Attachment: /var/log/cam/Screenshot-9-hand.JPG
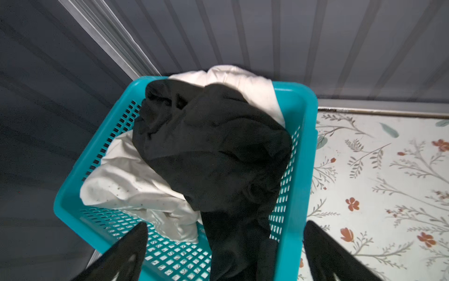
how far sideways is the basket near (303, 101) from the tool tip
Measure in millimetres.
103 mm right or so.
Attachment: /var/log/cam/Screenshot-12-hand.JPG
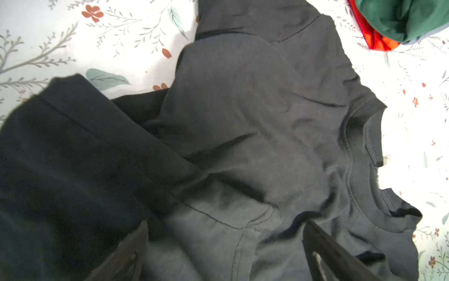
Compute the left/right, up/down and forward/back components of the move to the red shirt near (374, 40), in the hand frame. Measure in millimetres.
Approximately 217 mm right, 107 mm up and 196 mm forward.
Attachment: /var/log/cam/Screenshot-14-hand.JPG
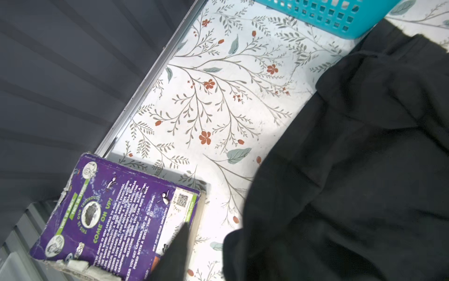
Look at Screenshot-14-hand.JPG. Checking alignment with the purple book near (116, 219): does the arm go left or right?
Confirmed: left.
